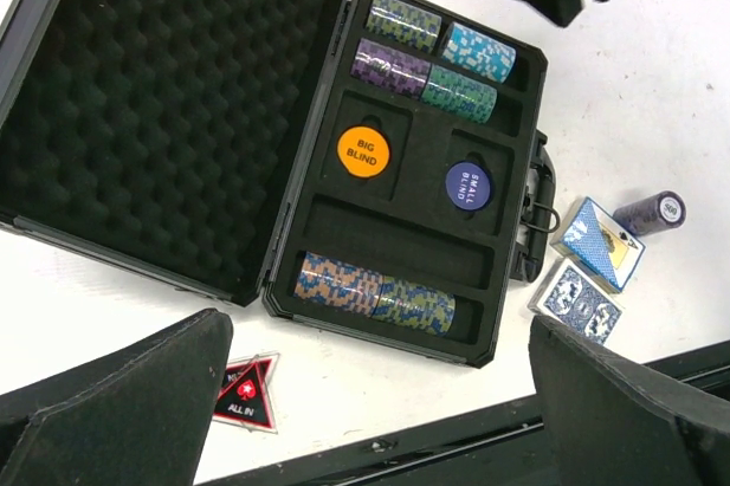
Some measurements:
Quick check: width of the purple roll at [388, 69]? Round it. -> about 0.03 metres
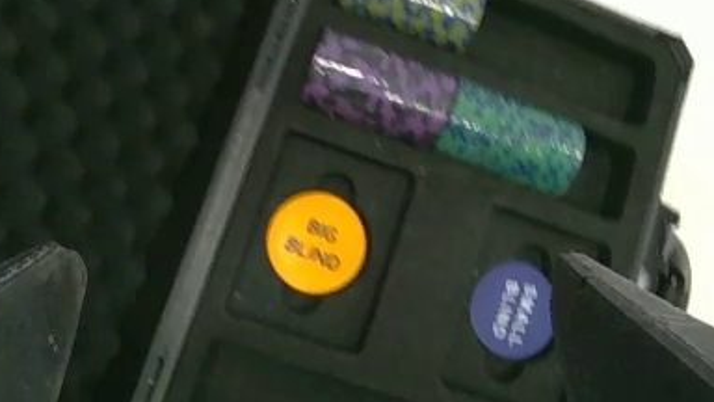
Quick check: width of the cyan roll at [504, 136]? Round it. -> about 0.03 metres
